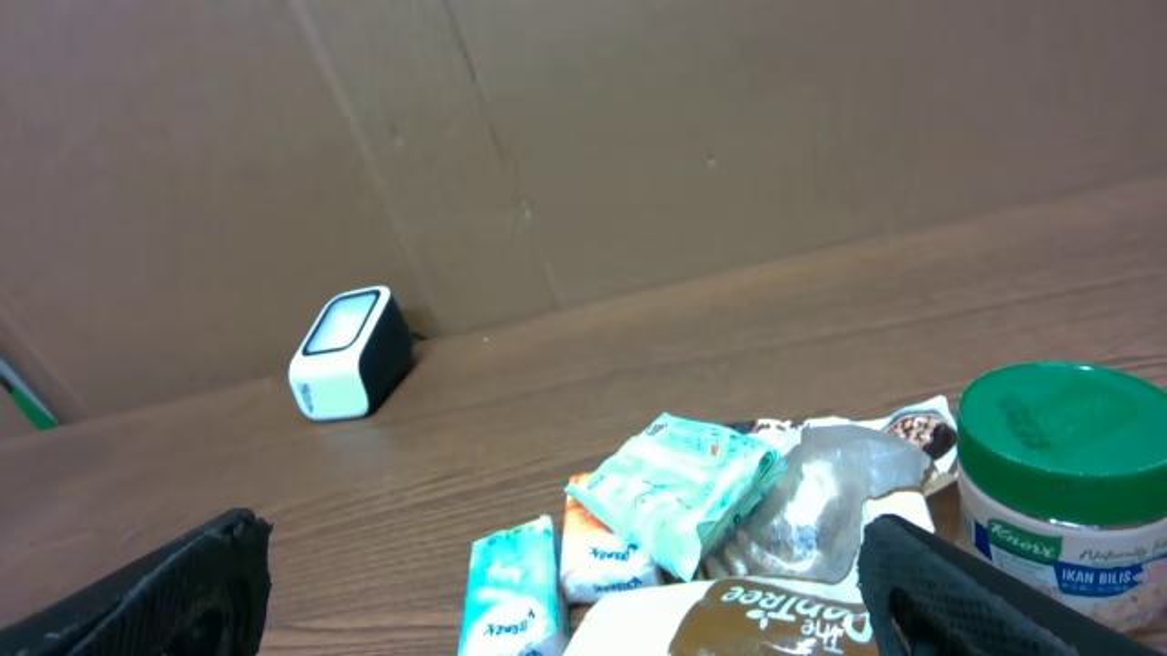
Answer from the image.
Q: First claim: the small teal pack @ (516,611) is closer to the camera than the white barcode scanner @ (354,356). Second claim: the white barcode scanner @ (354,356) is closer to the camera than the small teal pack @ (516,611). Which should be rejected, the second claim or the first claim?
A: The second claim.
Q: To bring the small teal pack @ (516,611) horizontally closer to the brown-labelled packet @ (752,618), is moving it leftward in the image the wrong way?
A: Yes.
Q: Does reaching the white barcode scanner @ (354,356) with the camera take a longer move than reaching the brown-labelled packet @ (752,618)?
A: Yes.
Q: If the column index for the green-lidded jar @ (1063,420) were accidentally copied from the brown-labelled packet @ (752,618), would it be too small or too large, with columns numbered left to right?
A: Too small.
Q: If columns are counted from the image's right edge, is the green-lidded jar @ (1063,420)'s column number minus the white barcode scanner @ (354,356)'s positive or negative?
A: Negative.
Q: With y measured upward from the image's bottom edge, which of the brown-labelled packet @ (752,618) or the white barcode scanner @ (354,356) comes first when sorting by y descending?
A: The white barcode scanner.
